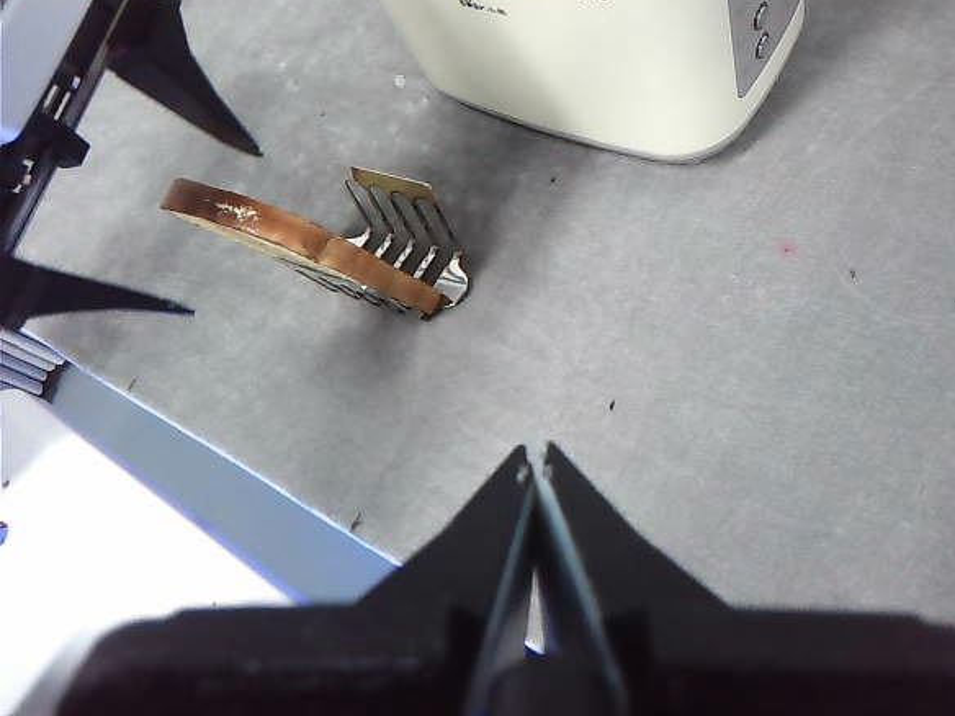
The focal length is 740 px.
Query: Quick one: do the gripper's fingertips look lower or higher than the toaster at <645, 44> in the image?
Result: Lower.
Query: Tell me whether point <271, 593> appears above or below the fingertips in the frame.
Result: Below.
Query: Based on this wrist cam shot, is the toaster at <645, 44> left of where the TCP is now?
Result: No.
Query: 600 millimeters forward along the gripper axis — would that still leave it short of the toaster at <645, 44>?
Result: No.
